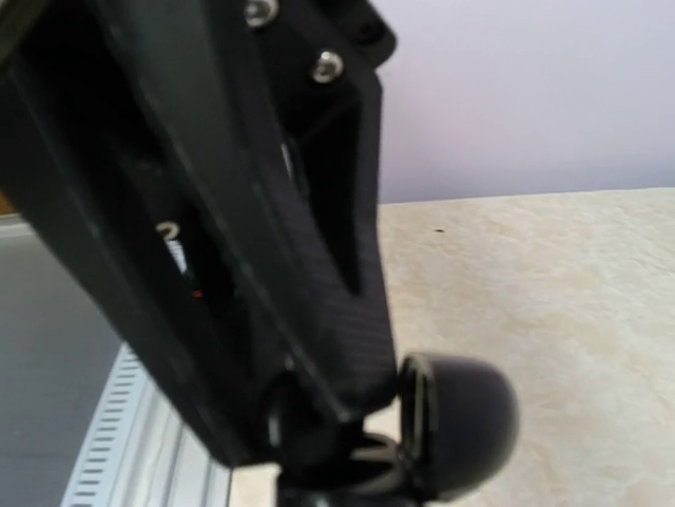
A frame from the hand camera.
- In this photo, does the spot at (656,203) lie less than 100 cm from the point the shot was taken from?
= yep
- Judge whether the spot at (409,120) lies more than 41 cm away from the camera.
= yep
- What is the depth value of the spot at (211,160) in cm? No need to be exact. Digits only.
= 7
